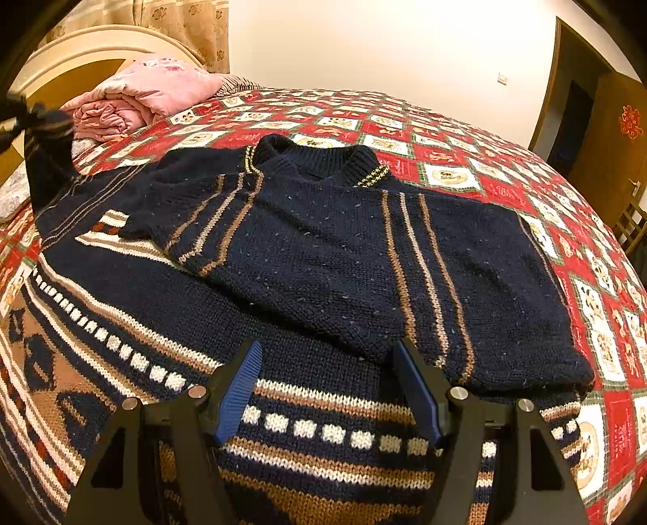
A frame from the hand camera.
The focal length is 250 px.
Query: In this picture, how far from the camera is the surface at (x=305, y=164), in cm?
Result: 24.4 cm.
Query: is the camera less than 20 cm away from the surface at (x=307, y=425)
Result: Yes.
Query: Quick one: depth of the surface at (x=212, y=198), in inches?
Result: 7.2 in.
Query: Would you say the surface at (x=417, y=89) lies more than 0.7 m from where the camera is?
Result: Yes.
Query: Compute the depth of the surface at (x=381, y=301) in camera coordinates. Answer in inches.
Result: 5.1 in.
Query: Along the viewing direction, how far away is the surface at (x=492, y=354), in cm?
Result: 11.0 cm.
